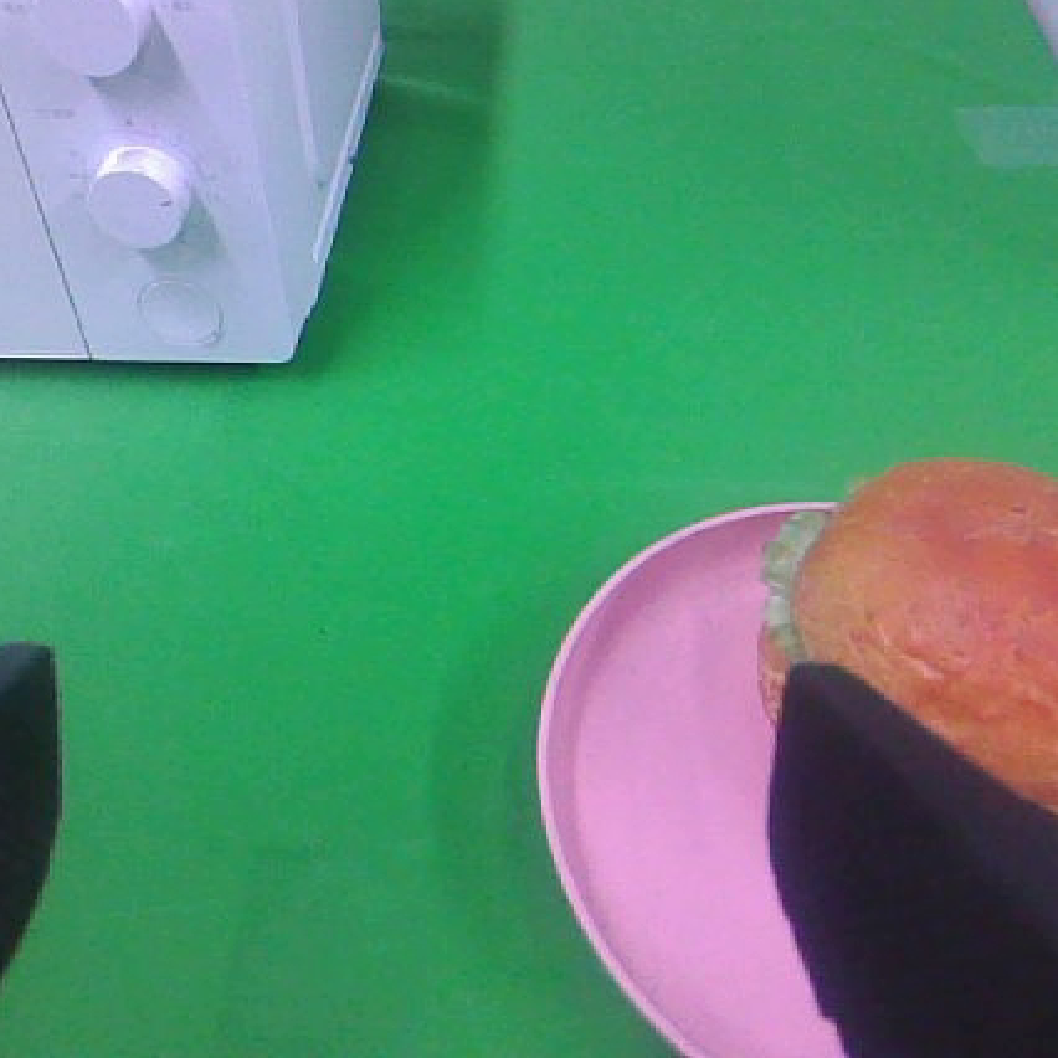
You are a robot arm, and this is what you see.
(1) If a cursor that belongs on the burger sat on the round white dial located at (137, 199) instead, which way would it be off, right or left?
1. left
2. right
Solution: 1.
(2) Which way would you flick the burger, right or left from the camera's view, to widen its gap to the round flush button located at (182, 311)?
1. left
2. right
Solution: 2.
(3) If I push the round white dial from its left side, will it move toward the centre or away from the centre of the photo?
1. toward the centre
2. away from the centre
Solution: 1.
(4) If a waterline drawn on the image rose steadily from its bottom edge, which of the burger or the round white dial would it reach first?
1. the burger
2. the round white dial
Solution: 1.
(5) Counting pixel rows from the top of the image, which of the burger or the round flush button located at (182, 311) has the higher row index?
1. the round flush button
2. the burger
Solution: 2.
